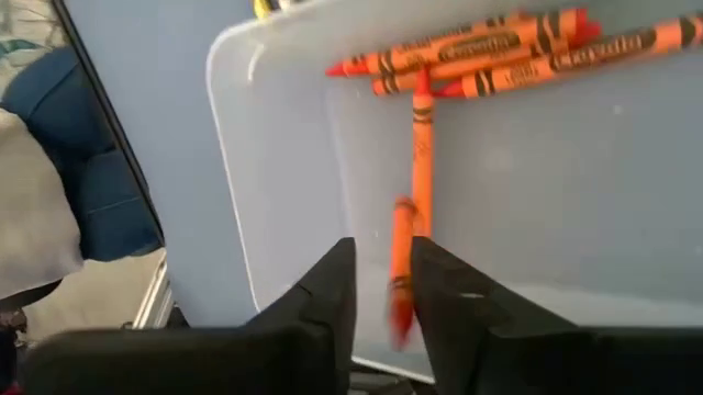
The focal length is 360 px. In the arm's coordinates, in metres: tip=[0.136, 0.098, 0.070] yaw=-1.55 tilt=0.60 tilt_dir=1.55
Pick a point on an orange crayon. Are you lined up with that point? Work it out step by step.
Orange crayon: pixel (469, 42)
Where the gripper would land if lowered vertically: (459, 194)
Gap right in the picture: about 0.000 m
Gap up in the picture: about 0.064 m
Picture right, in the arm's axes = (cos(yaw), sin(yaw)) = (cos(-1.55), sin(-1.55)) = (0.021, -1.000)
Picture up, in the arm's axes = (-sin(yaw), cos(yaw)) = (1.000, 0.021)
Move = gap right * picture right + gap up * picture up = 0.000 * (0.021, -1.000) + 0.064 * (1.000, 0.021) = (0.064, 0.001) m
Target = tip + move = (0.136, 0.098) + (0.064, 0.001) = (0.200, 0.099) m
Length of the move = sqrt(0.064^2 + 0.001^2) = 0.064 m
Lined up (within 0.02 m)? 0.064 >= 0.02, so no
